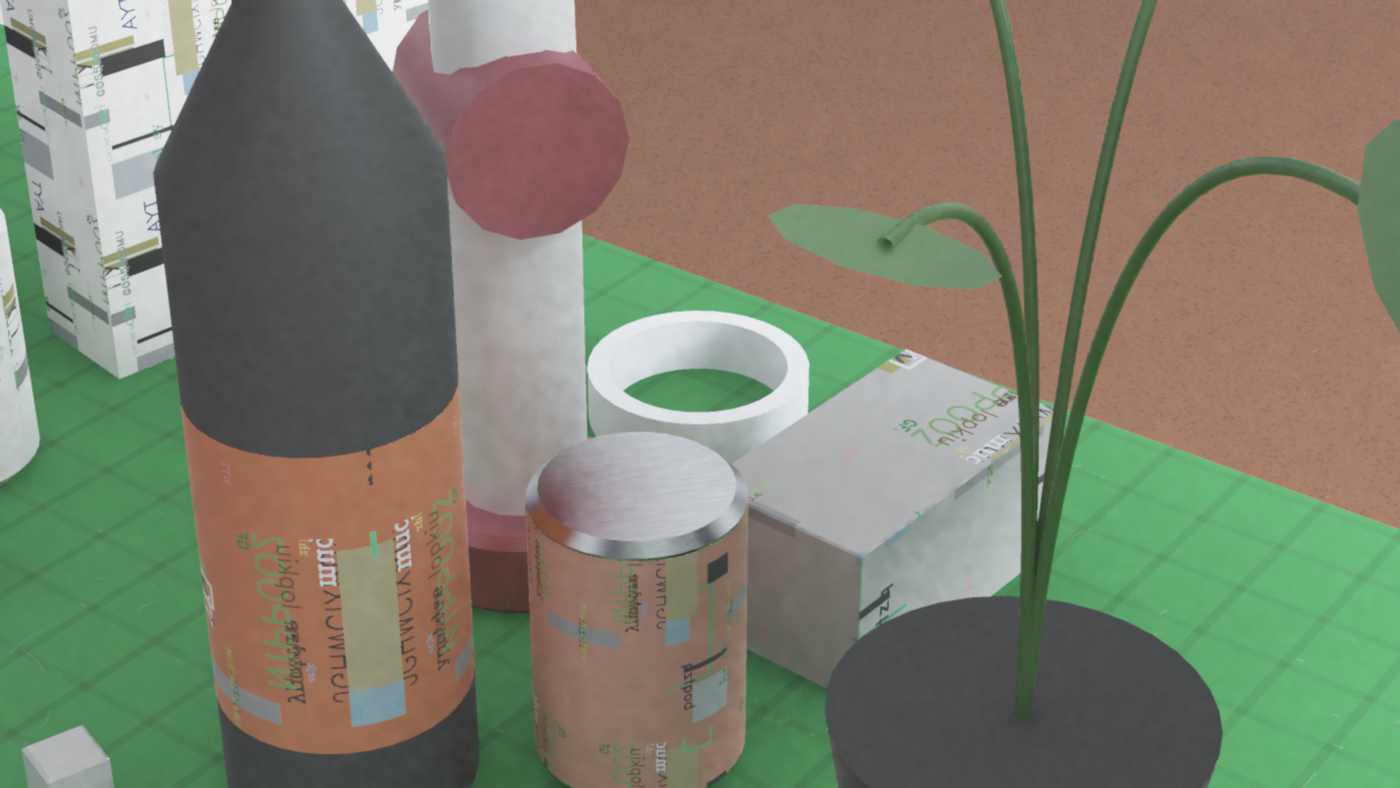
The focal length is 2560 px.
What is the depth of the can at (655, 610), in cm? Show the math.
Actual size ≈ 7.2 cm
Endpoints: (530, 610), (746, 610)
Size in pixels = 746 - 530 = 216 px
Distance from the camera = focal length × actual size / size in pixels = 2560 × 7.2 / 216 = 85.3 cm
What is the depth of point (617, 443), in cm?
86.8
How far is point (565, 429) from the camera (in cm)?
95.4
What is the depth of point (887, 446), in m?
0.95
